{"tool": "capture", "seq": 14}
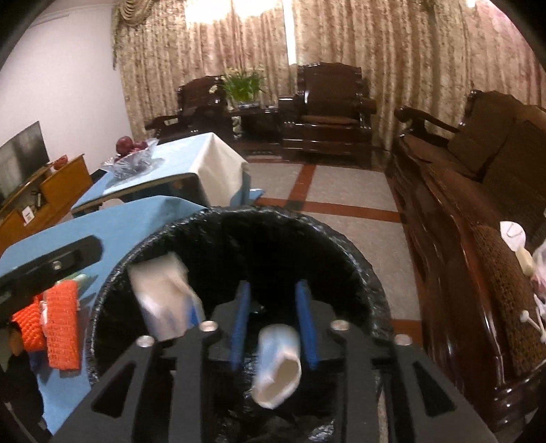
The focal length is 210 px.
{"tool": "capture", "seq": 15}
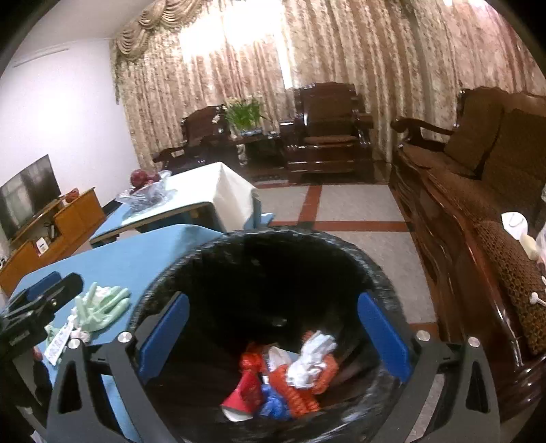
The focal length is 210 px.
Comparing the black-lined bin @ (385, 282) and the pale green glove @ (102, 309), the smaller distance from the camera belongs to the black-lined bin.
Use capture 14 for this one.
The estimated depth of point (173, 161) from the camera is 68.5 centimeters.
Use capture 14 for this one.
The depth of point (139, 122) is 295.8 centimeters.
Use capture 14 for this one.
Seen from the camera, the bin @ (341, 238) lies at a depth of 24.5 centimeters.
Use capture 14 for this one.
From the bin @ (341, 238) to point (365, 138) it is 163.5 centimeters.
